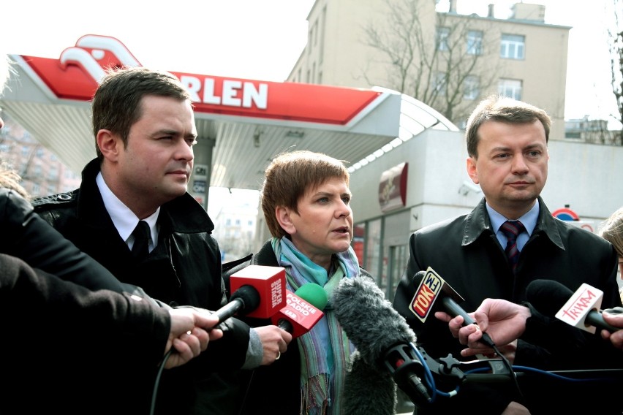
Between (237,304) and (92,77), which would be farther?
(92,77)

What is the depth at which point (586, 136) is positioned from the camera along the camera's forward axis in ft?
86.4

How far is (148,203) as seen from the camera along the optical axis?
2.71 m

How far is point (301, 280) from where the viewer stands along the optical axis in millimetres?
3189

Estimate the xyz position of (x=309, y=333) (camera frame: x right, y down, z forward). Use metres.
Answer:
(-0.01, 0.56, 3.05)

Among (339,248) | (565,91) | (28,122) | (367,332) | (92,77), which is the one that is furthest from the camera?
(565,91)

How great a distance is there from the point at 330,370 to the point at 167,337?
1.29 meters

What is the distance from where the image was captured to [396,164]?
55.2 feet

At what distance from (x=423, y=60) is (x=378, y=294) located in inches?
1130

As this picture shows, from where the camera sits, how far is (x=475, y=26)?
36438 millimetres

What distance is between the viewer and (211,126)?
14727 millimetres

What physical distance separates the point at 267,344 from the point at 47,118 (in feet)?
45.0

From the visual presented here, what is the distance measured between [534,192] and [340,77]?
32.7m

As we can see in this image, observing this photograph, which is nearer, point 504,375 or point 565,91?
point 504,375

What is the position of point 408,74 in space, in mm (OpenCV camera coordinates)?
(4633, -6381, 32906)

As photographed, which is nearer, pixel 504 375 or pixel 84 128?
pixel 504 375

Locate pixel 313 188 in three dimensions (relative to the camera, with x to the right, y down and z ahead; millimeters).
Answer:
(9, -90, 3318)

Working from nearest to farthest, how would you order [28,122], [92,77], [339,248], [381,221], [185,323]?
[185,323]
[339,248]
[92,77]
[28,122]
[381,221]

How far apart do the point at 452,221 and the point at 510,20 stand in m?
39.8

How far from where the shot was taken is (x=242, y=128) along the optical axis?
48.9 ft

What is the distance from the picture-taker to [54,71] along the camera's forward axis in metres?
12.6

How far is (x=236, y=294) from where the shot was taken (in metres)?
2.21

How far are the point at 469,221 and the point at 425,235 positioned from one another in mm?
214
